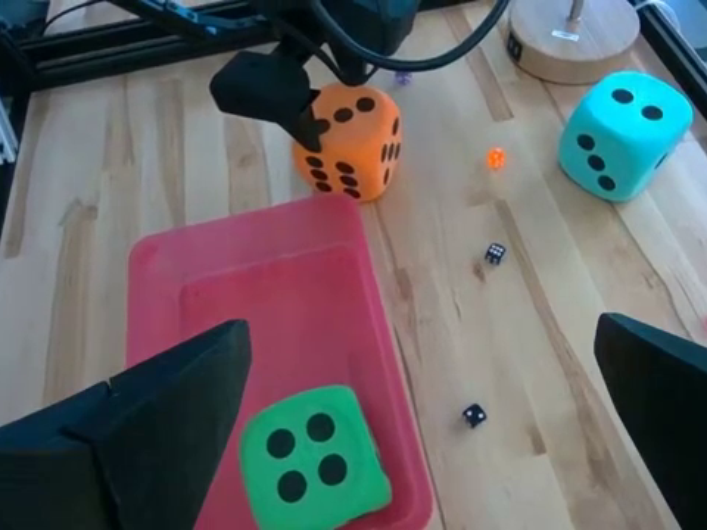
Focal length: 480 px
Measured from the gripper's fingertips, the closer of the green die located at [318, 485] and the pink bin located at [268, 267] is the green die.
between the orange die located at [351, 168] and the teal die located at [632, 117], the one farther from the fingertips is the teal die.
